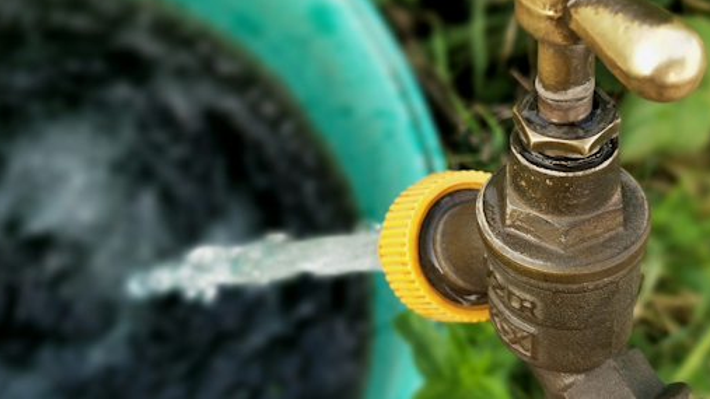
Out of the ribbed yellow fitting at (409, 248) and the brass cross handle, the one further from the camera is the ribbed yellow fitting.
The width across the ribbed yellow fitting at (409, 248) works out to 3.5 cm.
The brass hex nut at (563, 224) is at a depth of 25.6 cm.
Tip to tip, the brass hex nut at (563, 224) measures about 2.6 cm.
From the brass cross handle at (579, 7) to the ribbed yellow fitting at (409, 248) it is 10.2 cm.
